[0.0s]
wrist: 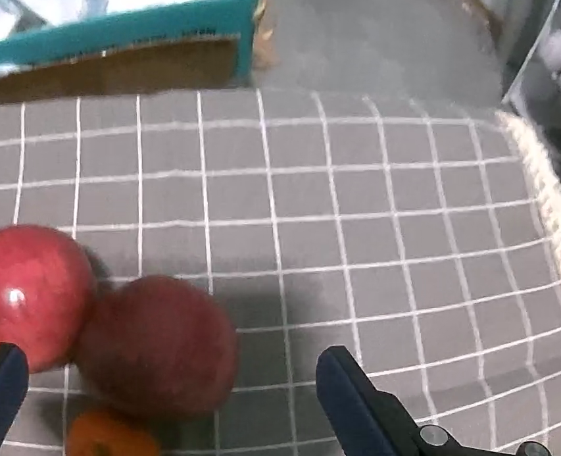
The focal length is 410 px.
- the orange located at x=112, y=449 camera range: 5.5 inches
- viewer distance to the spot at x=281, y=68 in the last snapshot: 34.6 inches
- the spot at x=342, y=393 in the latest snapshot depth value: 3.7 inches
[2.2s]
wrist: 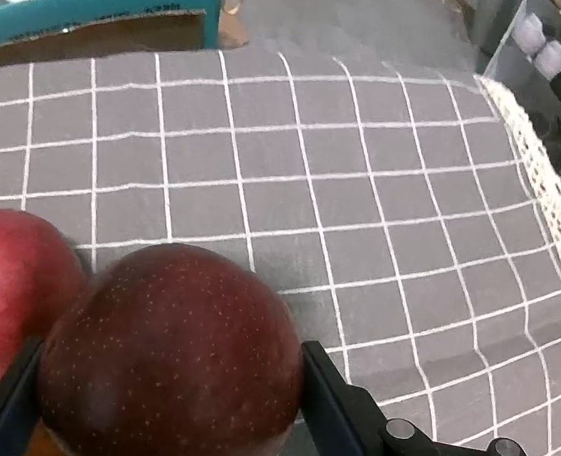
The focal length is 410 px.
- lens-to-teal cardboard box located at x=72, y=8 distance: 12.7 inches
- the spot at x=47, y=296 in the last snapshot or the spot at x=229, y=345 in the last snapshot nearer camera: The spot at x=229, y=345 in the last snapshot
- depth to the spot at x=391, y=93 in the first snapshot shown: 35.5 inches
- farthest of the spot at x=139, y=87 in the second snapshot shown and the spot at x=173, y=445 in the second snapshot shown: The spot at x=139, y=87 in the second snapshot shown
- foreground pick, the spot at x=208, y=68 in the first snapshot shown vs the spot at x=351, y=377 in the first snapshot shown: The spot at x=351, y=377 in the first snapshot shown
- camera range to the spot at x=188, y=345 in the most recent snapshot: 3.0 inches
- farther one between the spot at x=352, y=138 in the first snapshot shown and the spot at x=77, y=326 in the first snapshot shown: The spot at x=352, y=138 in the first snapshot shown
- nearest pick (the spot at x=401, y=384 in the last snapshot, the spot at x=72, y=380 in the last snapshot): The spot at x=72, y=380 in the last snapshot
